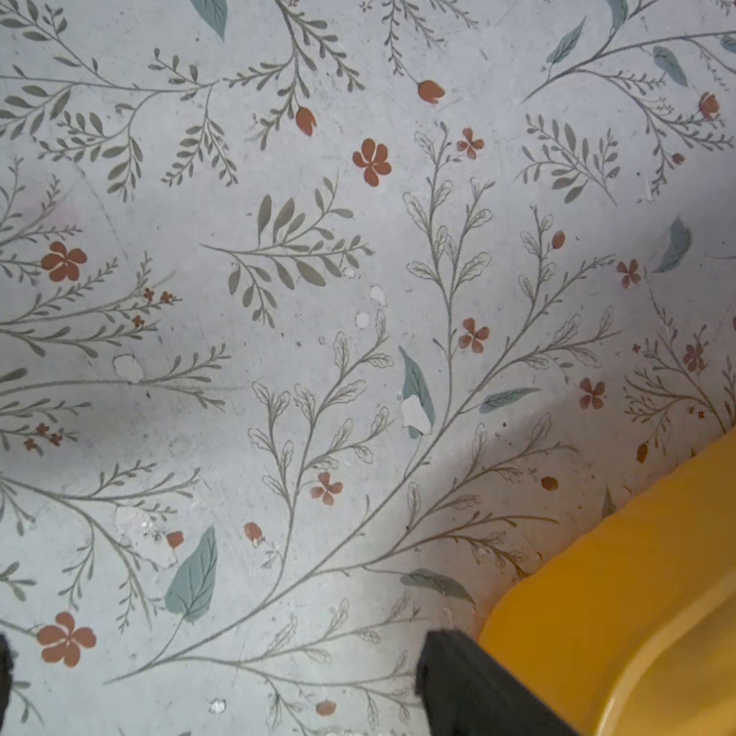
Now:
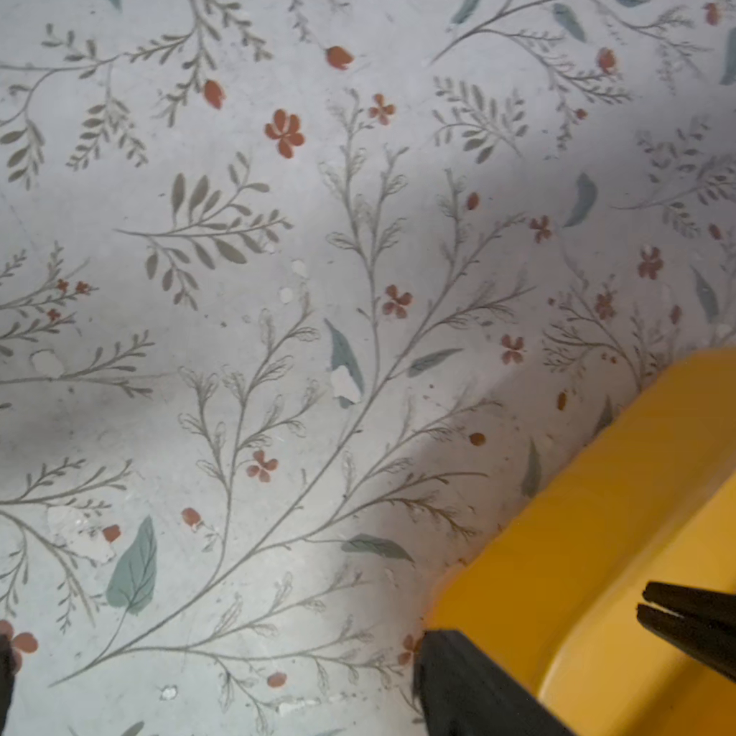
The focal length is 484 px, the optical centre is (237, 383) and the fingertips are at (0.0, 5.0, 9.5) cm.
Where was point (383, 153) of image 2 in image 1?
[468, 186]
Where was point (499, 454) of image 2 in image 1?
[572, 502]
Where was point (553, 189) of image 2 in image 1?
[644, 233]
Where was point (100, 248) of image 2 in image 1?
[187, 261]
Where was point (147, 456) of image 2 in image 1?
[215, 466]
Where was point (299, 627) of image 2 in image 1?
[352, 657]
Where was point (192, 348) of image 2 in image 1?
[266, 365]
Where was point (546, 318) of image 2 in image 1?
[630, 365]
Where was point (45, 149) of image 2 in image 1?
[143, 165]
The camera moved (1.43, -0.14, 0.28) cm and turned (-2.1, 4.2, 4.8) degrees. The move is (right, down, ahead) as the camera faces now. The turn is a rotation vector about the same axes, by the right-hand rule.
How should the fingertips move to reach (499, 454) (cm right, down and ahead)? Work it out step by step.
Same point in image 1: (572, 502)
Lens distortion: small
Without the rotation = (572, 502) rotated by (2.1, -4.2, -4.8) degrees = (527, 453)
Disparity in x = 527 − 499 = 28 px
Pixels from centre = 527 − 237 = 290 px
Depth = (focal length × move right − pixels from centre × move ahead) ÷ disparity = (484 × 1.43 − 290 × 0.28) ÷ 28 = (692.12 − 81.2) ÷ 28 = 610.92 ÷ 28 = 21.8 cm
Right of the camera ≈ 11.9 cm
Down from the camera ≈ 3.0 cm
Offset = (right, down, depth) − fingertips = (11.9, 3.0, 21.8) − (0.0, 5.0, 9.5) = (11.9, -2.0, 12.3) cm
Between the fingers? no
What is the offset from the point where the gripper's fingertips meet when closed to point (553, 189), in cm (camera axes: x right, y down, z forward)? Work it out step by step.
Same point in image 1: (644, 233)
Lens distortion: small
Without the rotation = (644, 233) rotated by (2.1, -4.2, -4.8) degrees = (578, 191)
Disparity in x = 578 − 553 = 25 px
Pixels from centre = 578 − 237 = 341 px
Depth = (focal length × move right − pixels from centre × move ahead) ÷ disparity = (484 × 1.43 − 341 × 0.28) ÷ 25 = (692.12 − 95.48) ÷ 25 = 596.64 ÷ 25 = 23.9 cm
Right of the camera ≈ 15.7 cm
Down from the camera ≈ -9.0 cm
Offset = (right, down, depth) − fingertips = (15.7, -9.0, 23.9) − (0.0, 5.0, 9.5) = (15.7, -14.0, 14.4) cm
Between the fingers? no
